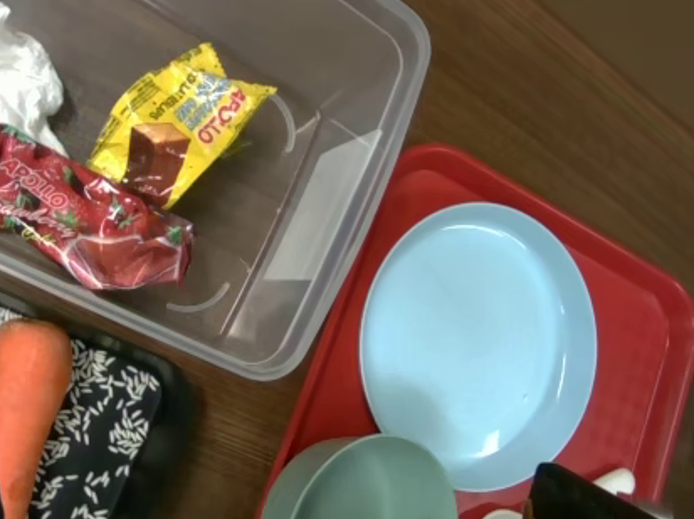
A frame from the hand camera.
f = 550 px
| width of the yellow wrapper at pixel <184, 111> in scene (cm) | 5.4 |
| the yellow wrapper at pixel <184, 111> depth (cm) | 27.7 |
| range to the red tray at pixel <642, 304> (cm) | 42.1 |
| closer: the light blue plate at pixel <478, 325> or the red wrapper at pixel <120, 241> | red wrapper |
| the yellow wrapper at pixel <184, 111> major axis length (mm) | 82 |
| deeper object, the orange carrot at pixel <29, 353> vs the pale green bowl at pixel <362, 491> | pale green bowl |
